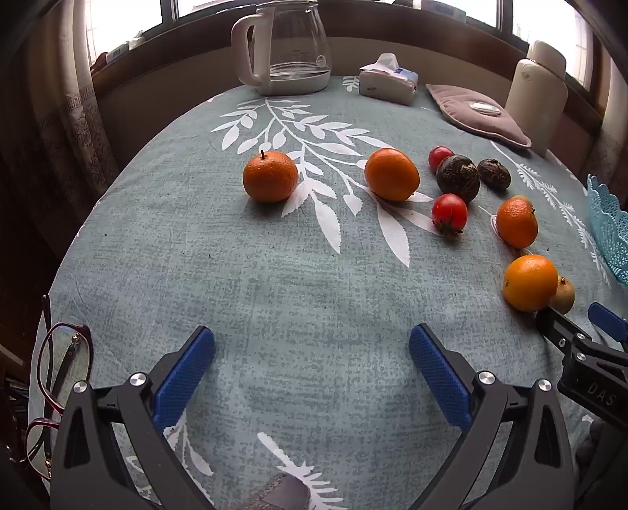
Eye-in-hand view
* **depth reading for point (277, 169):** 151 mm.
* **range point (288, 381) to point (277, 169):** 126 mm.
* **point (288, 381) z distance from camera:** 97 mm.
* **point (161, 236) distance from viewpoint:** 150 mm.
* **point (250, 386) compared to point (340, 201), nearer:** Point (250, 386).
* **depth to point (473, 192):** 159 mm.
